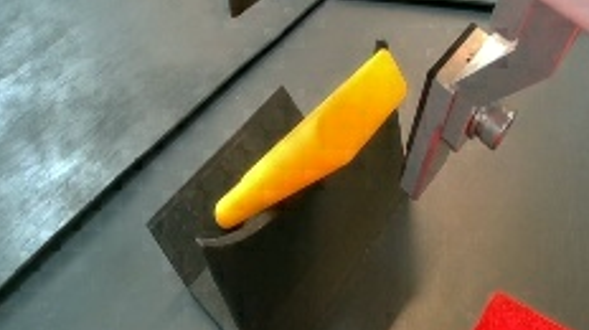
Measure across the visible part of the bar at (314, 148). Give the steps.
Actual size ≈ 1.9 cm
Edges: (295, 128), (335, 171)
Apparent size = √((335 − 295)² + (171 − 128)²) = 59 px
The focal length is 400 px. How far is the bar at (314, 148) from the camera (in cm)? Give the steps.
Depth = focal length × actual size / apparent size = 400 × 1.9 / 59 = 12.9 cm
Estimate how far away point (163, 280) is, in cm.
26.3
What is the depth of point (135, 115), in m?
0.369
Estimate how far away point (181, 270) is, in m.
0.241
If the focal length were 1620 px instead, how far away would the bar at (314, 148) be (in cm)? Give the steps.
Depth = focal length × actual size / apparent size = 1620 × 1.9 / 59 = 52.2 cm
